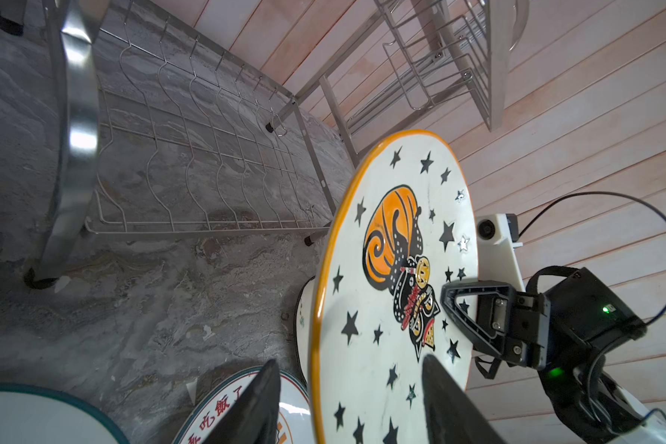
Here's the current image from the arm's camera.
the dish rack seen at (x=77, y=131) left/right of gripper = left
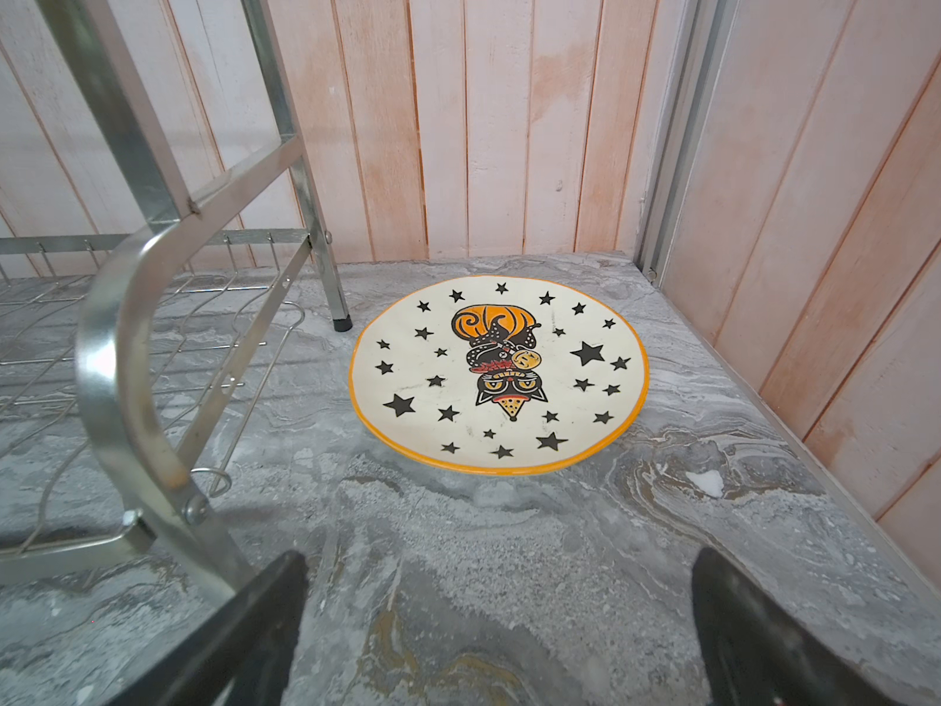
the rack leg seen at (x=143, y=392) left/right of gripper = left
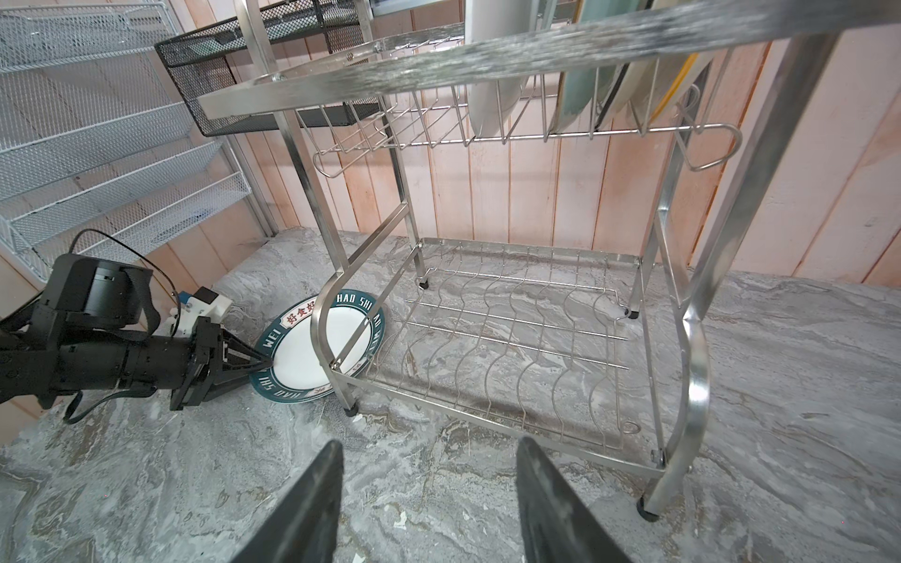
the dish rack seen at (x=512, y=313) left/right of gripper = right
